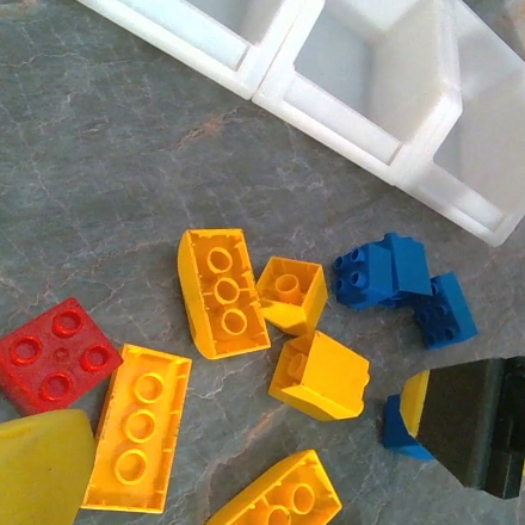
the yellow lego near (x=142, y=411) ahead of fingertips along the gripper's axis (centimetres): 7.8
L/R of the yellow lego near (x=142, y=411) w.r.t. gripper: left
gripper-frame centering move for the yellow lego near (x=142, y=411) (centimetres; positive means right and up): (-7.4, -7.2)
